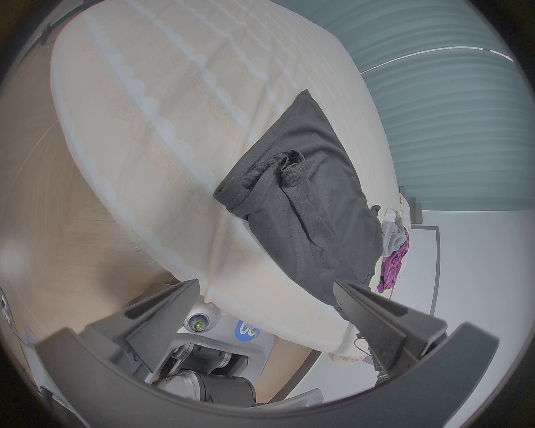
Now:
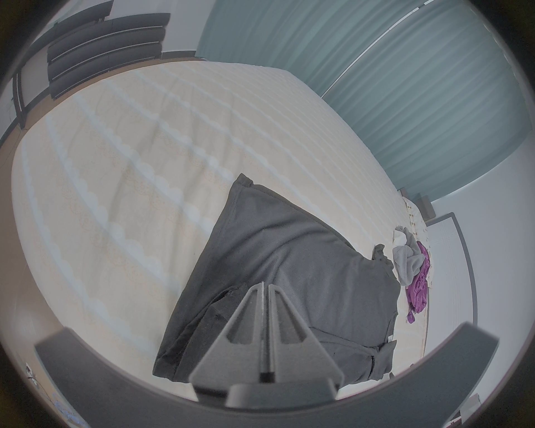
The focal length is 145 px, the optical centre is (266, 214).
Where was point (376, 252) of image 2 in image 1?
[374, 209]
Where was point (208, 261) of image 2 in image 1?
[279, 130]
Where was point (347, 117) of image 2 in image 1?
[377, 101]
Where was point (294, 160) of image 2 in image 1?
[336, 105]
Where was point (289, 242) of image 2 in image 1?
[327, 153]
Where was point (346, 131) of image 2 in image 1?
[373, 111]
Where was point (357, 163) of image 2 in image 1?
[375, 139]
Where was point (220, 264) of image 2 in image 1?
[286, 137]
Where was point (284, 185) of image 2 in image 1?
[328, 116]
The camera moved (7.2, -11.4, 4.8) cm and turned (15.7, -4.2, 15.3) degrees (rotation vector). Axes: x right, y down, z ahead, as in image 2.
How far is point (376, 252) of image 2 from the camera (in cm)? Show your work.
Match in image 1: (374, 209)
Lens distortion: too large to triangulate
Depth ≈ 33.6 cm
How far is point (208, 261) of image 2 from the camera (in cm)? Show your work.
Match in image 1: (279, 130)
Lens distortion: too large to triangulate
Depth ≈ 14.9 cm
